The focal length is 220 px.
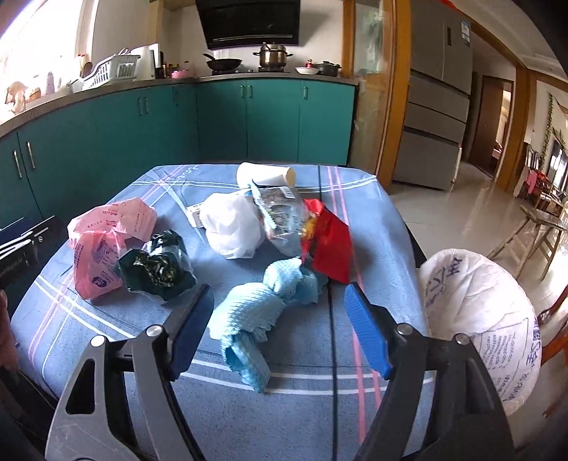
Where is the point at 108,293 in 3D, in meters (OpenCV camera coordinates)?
(-0.192, 0.070, 0.179)

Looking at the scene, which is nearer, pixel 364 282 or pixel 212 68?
pixel 364 282

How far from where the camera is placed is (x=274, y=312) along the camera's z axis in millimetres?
168

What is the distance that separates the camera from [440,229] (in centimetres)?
115.6

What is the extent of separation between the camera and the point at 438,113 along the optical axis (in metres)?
1.224

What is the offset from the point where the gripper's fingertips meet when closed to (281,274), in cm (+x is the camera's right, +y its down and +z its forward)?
(-0.1, 0.0, 4.9)

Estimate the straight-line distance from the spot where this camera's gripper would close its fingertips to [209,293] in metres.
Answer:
0.046

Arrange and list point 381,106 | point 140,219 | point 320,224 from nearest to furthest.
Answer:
point 320,224 → point 140,219 → point 381,106

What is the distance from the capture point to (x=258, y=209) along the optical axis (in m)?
0.214

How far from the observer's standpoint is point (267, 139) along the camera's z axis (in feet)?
5.456

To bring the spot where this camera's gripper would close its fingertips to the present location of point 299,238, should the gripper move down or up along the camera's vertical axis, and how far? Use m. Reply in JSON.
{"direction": "up", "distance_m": 0.029}

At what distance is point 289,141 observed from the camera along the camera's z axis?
1.666m

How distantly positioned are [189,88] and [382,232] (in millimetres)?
1682

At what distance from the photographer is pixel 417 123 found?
1.314 m

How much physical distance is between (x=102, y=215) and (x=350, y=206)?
358mm

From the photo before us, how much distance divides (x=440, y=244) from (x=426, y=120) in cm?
100.8

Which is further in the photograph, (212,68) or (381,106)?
(212,68)

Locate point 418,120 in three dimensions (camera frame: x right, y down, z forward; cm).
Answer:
(106.5, -85.3, 130.2)

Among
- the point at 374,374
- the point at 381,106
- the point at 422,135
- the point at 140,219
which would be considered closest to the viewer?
the point at 374,374

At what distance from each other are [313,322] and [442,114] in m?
1.939

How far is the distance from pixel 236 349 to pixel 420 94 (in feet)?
6.133

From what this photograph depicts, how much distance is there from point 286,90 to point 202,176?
138.6 cm

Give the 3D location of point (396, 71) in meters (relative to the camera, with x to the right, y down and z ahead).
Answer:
(0.640, -0.885, 0.848)

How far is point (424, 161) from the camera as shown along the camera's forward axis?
1480 mm

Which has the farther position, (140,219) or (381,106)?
(381,106)

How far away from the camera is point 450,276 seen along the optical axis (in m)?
0.283

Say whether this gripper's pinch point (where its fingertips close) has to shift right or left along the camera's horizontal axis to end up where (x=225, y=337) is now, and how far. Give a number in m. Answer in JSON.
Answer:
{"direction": "left", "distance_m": 0.039}
